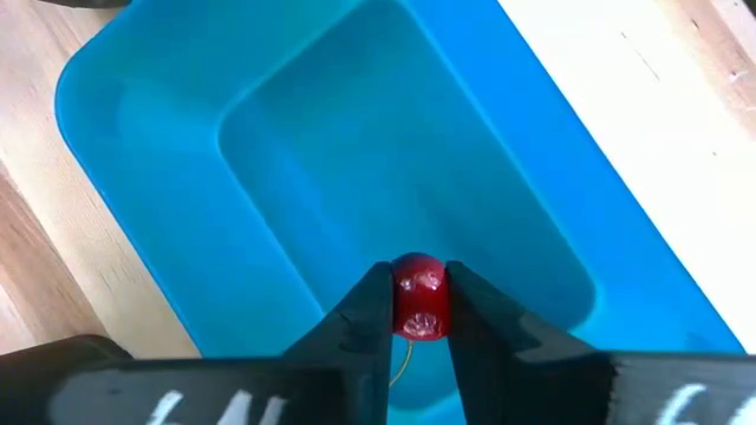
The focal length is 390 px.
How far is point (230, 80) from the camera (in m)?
0.164
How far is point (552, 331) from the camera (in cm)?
6.6
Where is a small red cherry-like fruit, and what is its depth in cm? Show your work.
Position in the image: (421, 288)
Edge pixels: (420, 254), (422, 340)
Apparent size = √((422 - 420)² + (340 - 254)²) = 86 px
Actual size ≈ 2.2 cm
Distance = focal length · actual size / apparent size = 390 · 2.2 / 86 = 10.0 cm
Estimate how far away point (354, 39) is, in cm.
16.6
